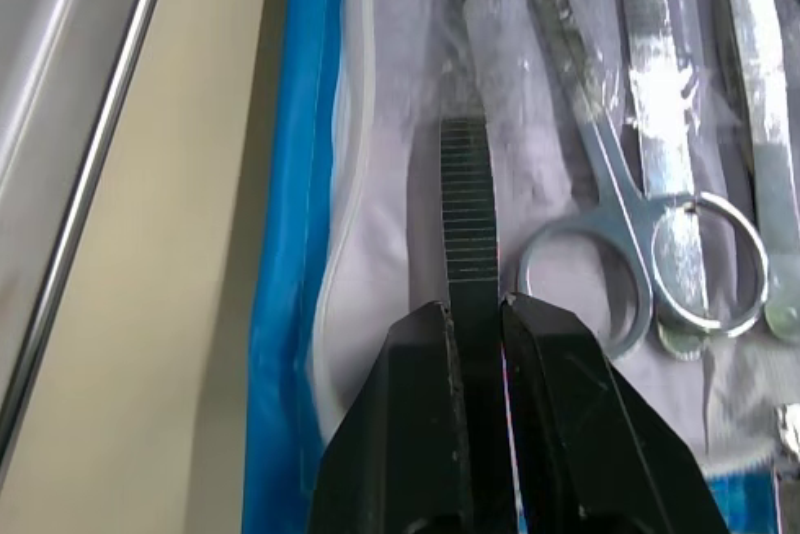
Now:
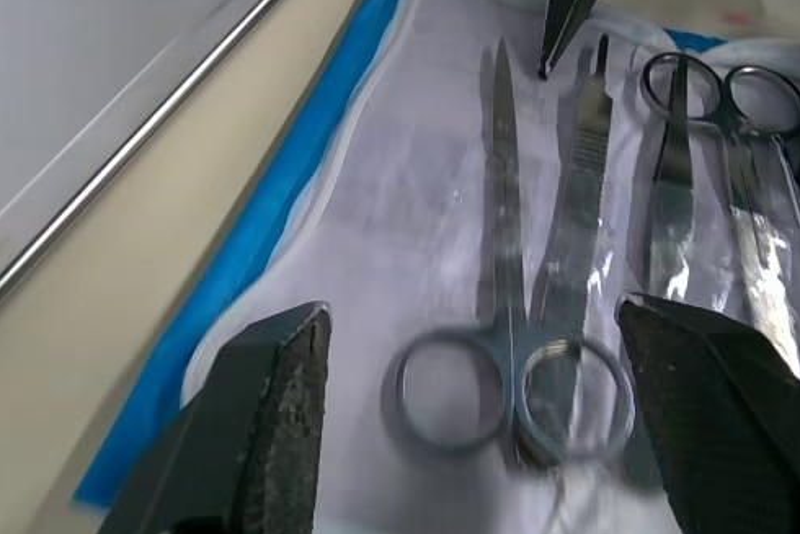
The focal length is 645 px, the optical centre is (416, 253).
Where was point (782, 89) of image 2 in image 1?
out of view
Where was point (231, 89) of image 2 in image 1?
out of view
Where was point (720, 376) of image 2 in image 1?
on the gripper
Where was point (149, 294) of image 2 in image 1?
[201, 270]
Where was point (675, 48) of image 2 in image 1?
out of view
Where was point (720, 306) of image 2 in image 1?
out of view
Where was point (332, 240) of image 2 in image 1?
[386, 148]
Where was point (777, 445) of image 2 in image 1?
on the gripper
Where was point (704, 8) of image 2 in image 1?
out of view
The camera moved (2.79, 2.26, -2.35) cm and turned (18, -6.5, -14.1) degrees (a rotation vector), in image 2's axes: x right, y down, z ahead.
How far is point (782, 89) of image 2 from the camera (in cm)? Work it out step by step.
Match in image 1: out of view, so can't triangulate
Depth ≈ 17.9 cm
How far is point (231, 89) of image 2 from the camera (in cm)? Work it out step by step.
Match in image 1: out of view, so can't triangulate
Depth ≈ 17.3 cm
